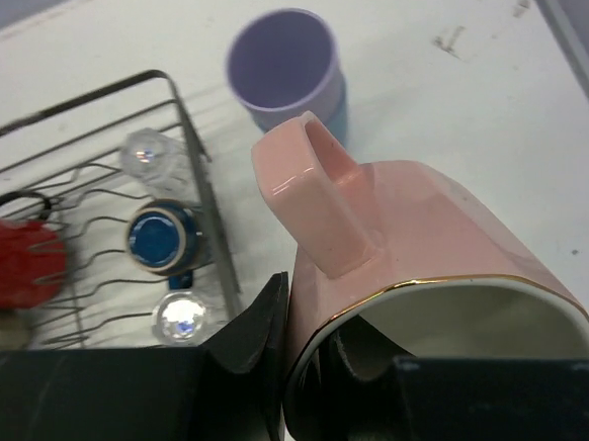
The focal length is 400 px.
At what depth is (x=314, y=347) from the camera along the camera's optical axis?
9.1cm

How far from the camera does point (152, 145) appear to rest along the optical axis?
335 millimetres

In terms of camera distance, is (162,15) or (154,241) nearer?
(154,241)

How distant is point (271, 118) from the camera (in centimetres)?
26.7

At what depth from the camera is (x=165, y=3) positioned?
49.0cm

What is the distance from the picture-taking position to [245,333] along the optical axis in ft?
0.29

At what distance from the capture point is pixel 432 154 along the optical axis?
379 millimetres

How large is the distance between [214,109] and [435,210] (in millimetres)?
370

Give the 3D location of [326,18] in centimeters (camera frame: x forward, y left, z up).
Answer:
(43.6, -3.5, 22.2)

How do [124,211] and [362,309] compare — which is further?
[124,211]

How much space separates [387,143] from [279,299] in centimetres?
31.0

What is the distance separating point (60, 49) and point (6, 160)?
6.11 inches

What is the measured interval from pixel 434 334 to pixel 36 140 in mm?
516

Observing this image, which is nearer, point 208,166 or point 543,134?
point 543,134

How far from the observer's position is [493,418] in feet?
0.10

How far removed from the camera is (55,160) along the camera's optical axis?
47.1 centimetres

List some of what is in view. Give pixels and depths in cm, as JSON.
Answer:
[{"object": "pink handled ceramic cup", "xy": [419, 230], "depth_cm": 10.7}]

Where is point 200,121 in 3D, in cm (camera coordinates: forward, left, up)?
(44.0, 10.2, 10.8)
